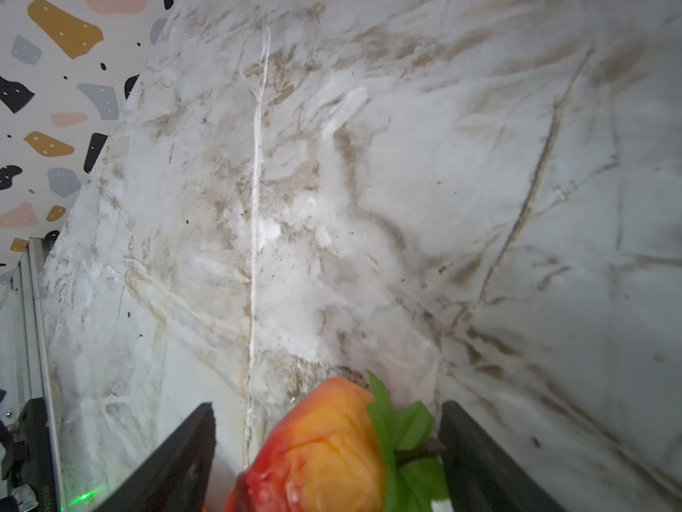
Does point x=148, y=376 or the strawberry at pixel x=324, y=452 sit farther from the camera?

point x=148, y=376

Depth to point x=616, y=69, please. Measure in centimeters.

9.8 cm

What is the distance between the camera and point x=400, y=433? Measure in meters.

0.095 m

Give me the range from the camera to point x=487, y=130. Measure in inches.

4.5 in

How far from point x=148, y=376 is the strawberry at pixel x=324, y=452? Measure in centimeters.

17.4 cm

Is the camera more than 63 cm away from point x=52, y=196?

no

